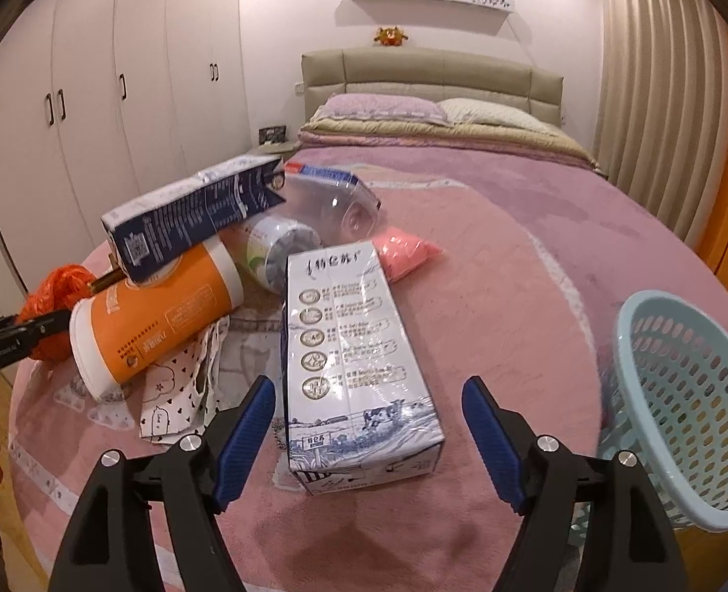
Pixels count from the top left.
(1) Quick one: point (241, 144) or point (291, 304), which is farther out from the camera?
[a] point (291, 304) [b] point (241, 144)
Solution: b
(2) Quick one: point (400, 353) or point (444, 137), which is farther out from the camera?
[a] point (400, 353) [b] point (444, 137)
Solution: b
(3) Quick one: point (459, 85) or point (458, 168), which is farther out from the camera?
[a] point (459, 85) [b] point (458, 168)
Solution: a
